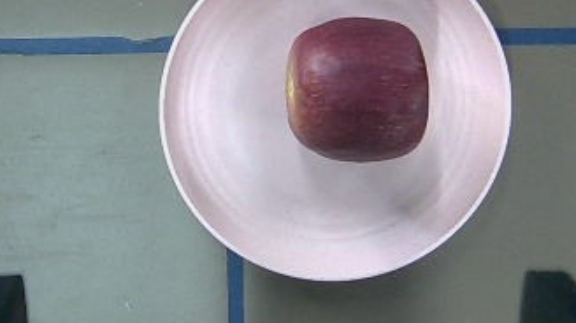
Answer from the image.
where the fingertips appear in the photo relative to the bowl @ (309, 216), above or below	below
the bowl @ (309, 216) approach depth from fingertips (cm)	32
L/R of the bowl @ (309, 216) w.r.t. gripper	right
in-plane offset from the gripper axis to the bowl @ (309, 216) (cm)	4 right, 10 down
